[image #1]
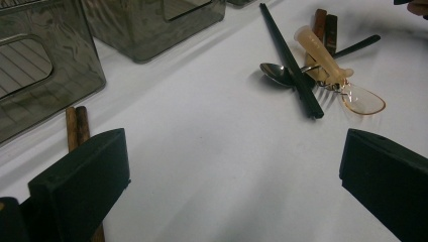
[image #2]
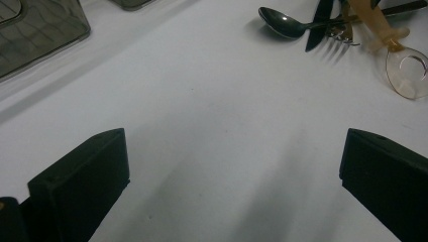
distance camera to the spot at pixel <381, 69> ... 0.184 m
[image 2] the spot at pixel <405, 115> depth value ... 0.160 m
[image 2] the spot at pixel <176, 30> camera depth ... 0.187 m
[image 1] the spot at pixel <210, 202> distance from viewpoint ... 0.139 m
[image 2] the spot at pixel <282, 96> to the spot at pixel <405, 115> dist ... 0.092 m
